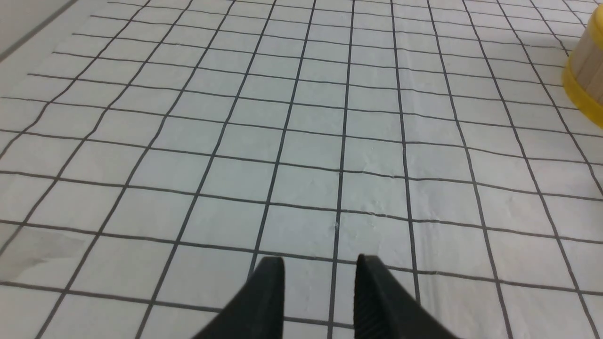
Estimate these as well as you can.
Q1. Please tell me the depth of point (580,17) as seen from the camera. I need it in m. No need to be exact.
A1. That's 0.56m.

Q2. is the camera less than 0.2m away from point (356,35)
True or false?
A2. false

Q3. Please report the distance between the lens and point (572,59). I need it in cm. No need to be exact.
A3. About 40cm.

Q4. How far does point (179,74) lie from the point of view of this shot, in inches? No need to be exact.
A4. Roughly 15in.

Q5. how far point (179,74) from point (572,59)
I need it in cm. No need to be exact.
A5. About 36cm, straight-line.

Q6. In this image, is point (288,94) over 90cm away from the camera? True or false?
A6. false

